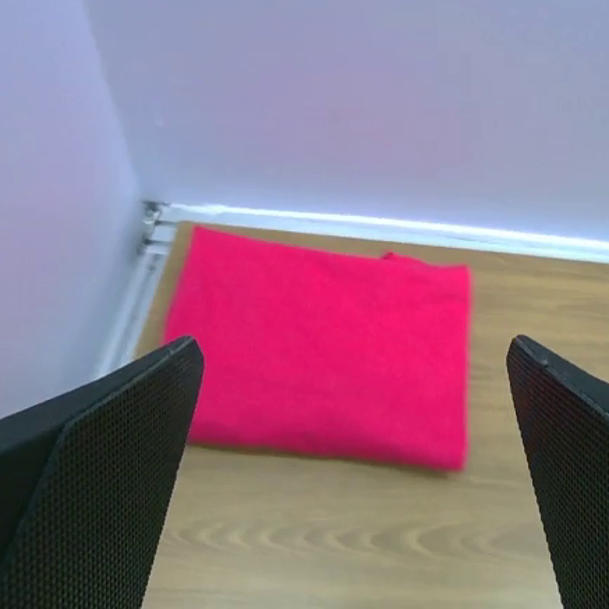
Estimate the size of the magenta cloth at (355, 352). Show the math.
Physical size ≈ 28.2 cm
Endpoints: (164, 332), (468, 364)
Size in pixels = √((468 - 164)² + (364 - 332)²) = 306 px
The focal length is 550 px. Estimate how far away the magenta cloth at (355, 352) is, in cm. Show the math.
Depth = focal length · physical size / size in pixels = 550 · 28.2 / 306 = 50.7 cm
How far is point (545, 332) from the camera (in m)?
0.557
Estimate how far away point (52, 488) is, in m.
0.082
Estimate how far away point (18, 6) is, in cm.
36.4
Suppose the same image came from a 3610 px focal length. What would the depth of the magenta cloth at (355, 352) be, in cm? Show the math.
Depth = focal length · physical size / size in pixels = 3610 · 28.2 / 306 = 332.7 cm
